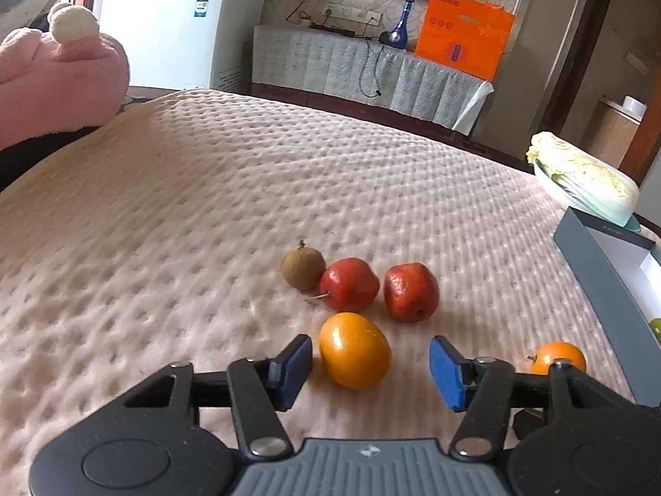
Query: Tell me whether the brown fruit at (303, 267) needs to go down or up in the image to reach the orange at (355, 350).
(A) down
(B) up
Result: A
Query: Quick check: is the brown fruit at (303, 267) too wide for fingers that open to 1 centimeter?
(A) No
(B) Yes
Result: B
